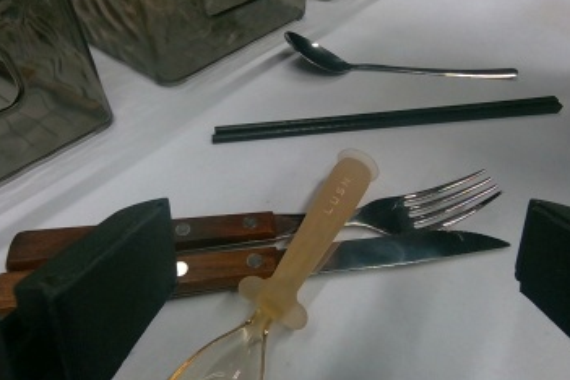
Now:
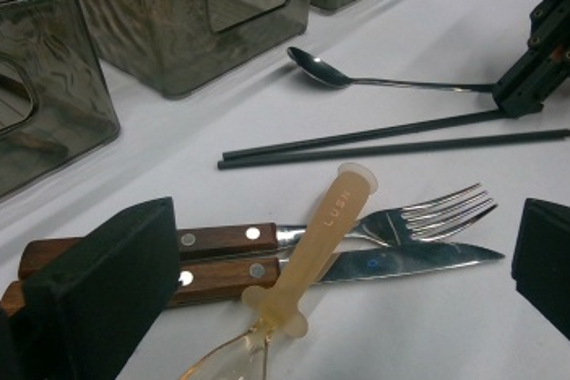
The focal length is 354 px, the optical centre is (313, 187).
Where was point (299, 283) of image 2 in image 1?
[298, 273]
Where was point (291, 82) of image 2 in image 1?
[289, 67]
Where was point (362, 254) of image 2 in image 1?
[364, 243]
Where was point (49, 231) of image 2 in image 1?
[40, 221]
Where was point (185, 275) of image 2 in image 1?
[181, 265]
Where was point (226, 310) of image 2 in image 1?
[223, 302]
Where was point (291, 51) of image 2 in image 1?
[289, 36]
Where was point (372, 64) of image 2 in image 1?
[372, 49]
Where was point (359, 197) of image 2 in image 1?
[360, 184]
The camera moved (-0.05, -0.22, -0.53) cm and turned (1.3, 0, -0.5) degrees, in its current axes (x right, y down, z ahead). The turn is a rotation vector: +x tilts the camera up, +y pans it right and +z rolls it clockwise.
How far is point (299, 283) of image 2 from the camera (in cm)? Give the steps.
Same point in image 1: (298, 273)
Lens distortion: small
Corrected for the turn = (298, 273) rotated by (-1.3, 0, 0.5) degrees = (297, 281)
Disparity in x = 297 − 299 = -2 px, too small to triangulate
Depth ≈ 13.6 cm
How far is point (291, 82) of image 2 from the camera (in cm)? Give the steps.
Same point in image 1: (289, 67)
Lens distortion: small
Corrected for the turn = (289, 67) rotated by (-1.3, 0, 0.5) degrees = (290, 76)
Disparity in y = 76 − 82 = -6 px, too small to triangulate
Depth ≈ 25.3 cm
